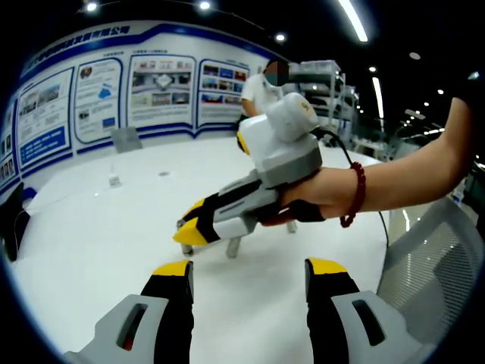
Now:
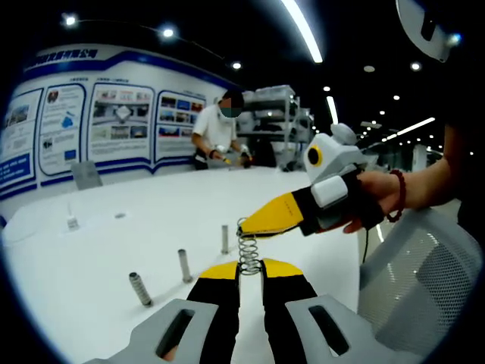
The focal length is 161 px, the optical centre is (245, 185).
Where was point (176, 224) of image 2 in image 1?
[221, 183]
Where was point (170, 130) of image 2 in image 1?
[213, 97]
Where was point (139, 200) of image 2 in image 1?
[183, 160]
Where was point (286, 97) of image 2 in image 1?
[331, 72]
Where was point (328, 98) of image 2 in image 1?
[374, 79]
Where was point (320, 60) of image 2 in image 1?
[365, 39]
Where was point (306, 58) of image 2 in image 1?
[352, 38]
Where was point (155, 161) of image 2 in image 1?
[197, 127]
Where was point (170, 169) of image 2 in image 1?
[212, 134]
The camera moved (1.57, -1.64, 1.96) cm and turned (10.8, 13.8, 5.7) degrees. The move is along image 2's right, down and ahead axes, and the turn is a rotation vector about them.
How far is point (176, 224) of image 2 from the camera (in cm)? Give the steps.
Same point in image 1: (221, 183)
Lens distortion: too large to triangulate
Estimated depth ≈ 38.7 cm
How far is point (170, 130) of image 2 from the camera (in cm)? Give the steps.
Same point in image 1: (213, 97)
Lens distortion: too large to triangulate
Estimated depth ≈ 216.5 cm
